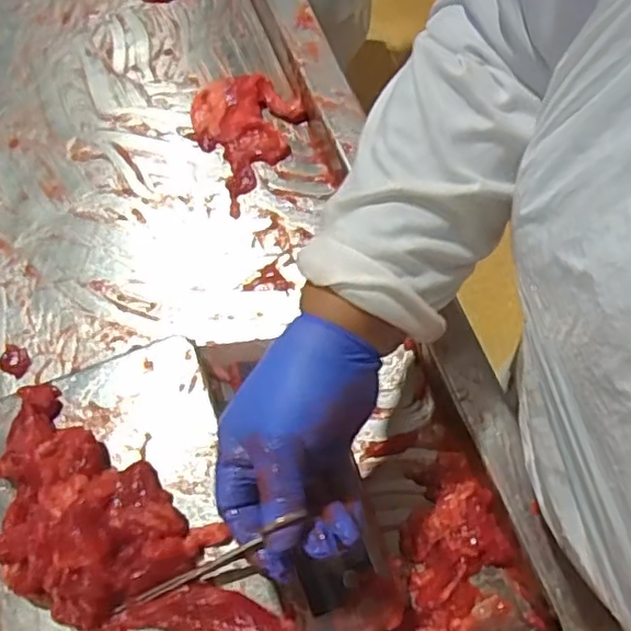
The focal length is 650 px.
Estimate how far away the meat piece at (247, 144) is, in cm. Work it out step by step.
Endpoints: (307, 115), (230, 205)
Real size ~ 11.5 cm
Size in the image = sqrt((307 - 230)**2 + (205 - 115)**2) = 118 px
Distance = focal length * real size / size in the image = 650 * 11.5 / 118 = 63.3 cm
